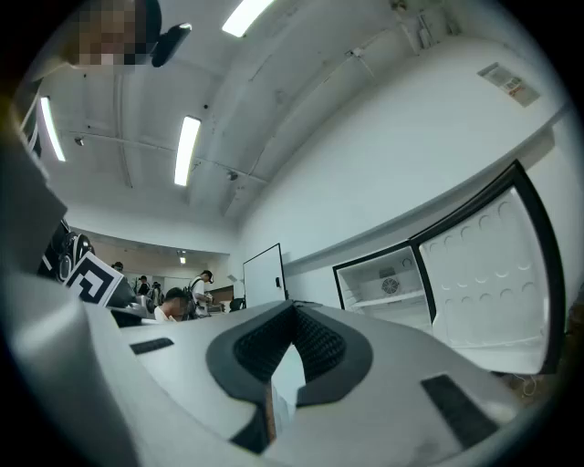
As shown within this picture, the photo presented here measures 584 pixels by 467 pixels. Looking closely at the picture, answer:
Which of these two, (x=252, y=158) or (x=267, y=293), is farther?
(x=252, y=158)

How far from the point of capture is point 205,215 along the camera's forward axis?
307.4 centimetres

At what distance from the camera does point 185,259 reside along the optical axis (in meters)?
3.70

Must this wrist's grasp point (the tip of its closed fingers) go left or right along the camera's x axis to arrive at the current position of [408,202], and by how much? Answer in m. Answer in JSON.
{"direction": "right", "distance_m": 0.844}

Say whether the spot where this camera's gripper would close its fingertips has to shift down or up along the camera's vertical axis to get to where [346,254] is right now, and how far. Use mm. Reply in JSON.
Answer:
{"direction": "down", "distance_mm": 174}

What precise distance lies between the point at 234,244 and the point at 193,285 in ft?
4.70

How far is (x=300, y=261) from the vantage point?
167.4cm

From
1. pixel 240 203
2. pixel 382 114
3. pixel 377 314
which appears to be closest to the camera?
pixel 377 314

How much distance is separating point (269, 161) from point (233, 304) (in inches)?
84.76

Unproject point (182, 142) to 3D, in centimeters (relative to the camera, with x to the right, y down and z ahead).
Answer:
(-143.6, -115.2, 131.9)

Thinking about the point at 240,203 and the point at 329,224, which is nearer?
the point at 329,224

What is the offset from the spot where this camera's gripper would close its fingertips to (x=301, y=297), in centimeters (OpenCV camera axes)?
(10.6, 76.9, 149.6)

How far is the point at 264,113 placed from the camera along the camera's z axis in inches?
60.01

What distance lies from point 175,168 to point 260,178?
1435mm

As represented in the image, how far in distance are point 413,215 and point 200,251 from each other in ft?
11.71

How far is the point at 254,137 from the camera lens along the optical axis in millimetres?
1826

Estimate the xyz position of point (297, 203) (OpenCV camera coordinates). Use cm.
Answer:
(4.6, -36.1, 178.8)

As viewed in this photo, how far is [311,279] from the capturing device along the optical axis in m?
1.54

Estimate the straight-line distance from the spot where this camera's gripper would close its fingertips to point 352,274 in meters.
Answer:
0.75

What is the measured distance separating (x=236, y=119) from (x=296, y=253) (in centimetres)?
200.1

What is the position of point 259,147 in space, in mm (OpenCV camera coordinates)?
(-547, -1356, 1990)

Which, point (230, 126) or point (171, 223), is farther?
point (171, 223)

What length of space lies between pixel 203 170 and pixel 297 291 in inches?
101.86

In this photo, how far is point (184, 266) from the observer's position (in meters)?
3.60

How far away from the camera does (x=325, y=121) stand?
1611 mm

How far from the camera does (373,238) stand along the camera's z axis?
108.4 centimetres

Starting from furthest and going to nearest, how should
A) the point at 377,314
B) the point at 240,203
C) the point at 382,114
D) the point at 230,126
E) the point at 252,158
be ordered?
the point at 240,203
the point at 252,158
the point at 230,126
the point at 382,114
the point at 377,314
